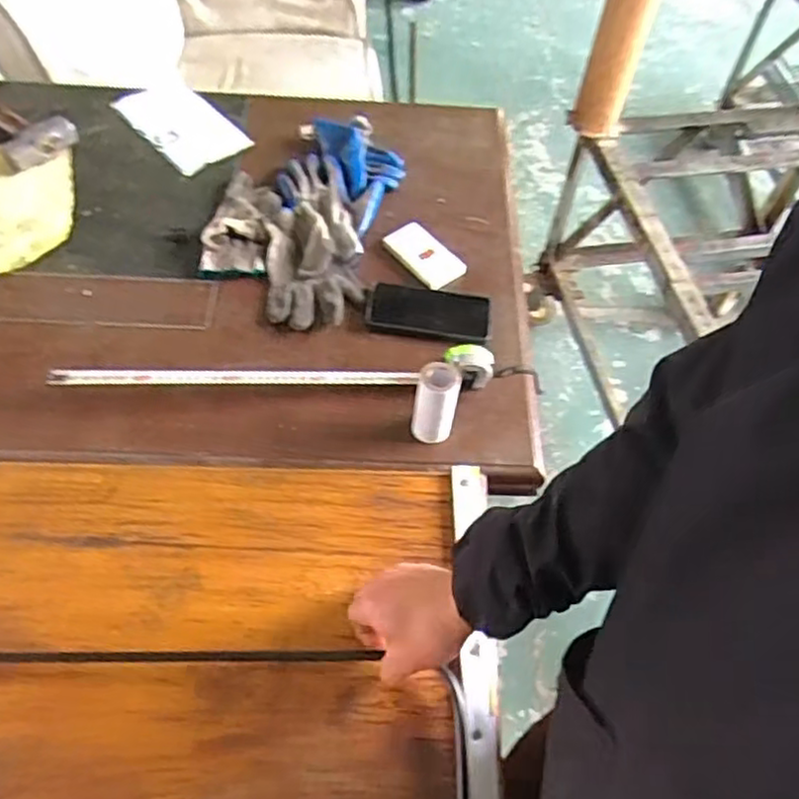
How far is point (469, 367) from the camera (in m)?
0.810
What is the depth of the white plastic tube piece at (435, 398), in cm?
77.1
